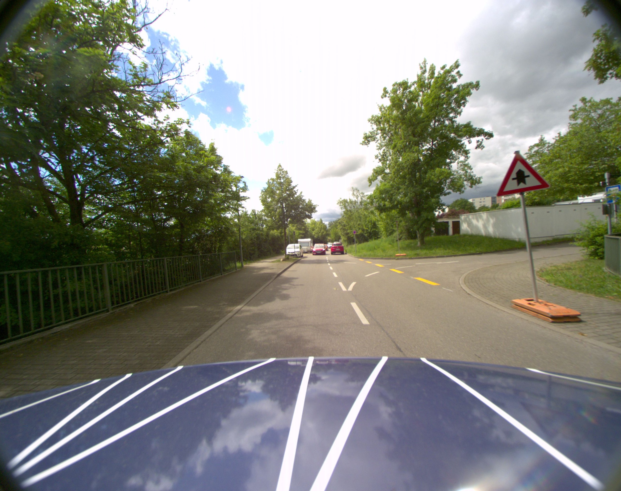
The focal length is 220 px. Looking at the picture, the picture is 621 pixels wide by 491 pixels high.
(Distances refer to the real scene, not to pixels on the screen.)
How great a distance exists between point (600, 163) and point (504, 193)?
30204 mm

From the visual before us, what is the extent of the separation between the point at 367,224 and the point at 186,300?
35982 millimetres

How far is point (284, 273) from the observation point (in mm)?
12402

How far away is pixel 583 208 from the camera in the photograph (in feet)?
61.4

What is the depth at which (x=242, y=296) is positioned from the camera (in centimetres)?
711

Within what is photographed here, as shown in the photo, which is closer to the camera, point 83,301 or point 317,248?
point 83,301

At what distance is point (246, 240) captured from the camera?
1970cm

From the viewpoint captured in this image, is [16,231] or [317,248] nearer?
[16,231]

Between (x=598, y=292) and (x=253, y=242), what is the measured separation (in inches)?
899

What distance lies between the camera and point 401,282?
830 centimetres

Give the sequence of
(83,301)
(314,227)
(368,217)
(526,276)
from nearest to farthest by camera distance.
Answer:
(83,301) → (526,276) → (368,217) → (314,227)

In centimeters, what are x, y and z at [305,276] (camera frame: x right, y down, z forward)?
(-34, 147, 1111)

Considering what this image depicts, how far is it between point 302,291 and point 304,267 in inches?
304

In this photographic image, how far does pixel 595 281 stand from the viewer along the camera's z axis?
5556mm

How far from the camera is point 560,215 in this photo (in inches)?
716

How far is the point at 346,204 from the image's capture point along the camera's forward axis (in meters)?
69.8

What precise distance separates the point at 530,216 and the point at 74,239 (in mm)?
26172

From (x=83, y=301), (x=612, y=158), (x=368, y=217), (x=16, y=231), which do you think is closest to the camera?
(x=16, y=231)

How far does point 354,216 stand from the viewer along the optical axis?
41569 mm

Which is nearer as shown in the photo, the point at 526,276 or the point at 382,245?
the point at 526,276

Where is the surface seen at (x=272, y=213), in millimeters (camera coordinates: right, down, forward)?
(-3651, -3120, 20004)

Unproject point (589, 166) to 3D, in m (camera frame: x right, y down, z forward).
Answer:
(28.12, -8.19, 22.06)

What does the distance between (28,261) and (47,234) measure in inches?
31.0
